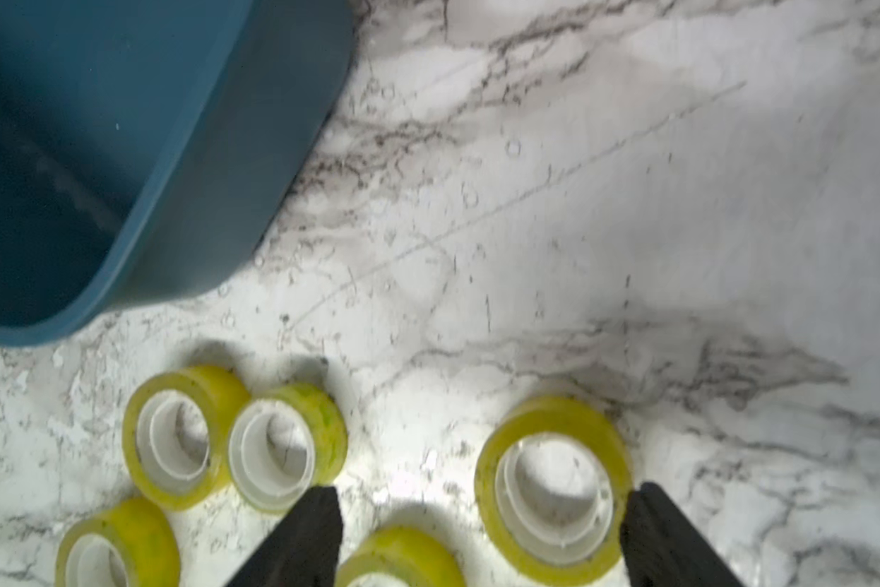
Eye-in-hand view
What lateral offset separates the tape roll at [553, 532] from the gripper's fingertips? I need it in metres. 0.022 metres right
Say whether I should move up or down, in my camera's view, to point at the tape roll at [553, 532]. down
